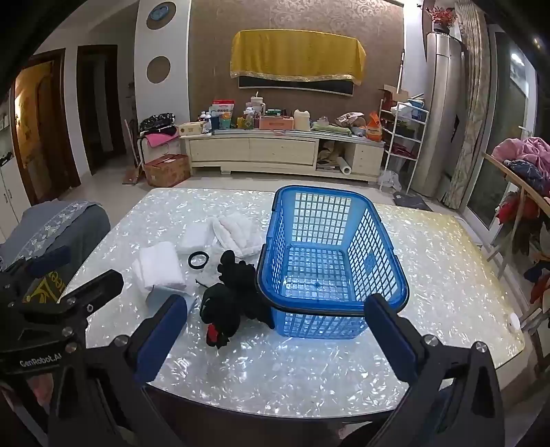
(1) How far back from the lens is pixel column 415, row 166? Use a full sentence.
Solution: Measured from the camera, pixel column 415, row 166 is 1.53 meters away.
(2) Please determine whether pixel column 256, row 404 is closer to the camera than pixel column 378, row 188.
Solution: yes
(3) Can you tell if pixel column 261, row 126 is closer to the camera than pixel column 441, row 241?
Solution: no
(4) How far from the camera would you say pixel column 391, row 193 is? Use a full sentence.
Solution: In this image, the depth of pixel column 391, row 193 is roughly 1.70 meters.
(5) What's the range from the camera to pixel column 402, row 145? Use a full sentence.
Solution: In this image, the depth of pixel column 402, row 145 is roughly 1.58 meters.
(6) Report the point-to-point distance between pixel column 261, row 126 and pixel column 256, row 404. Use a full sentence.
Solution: The real-world distance between pixel column 261, row 126 and pixel column 256, row 404 is approximately 1.70 meters.
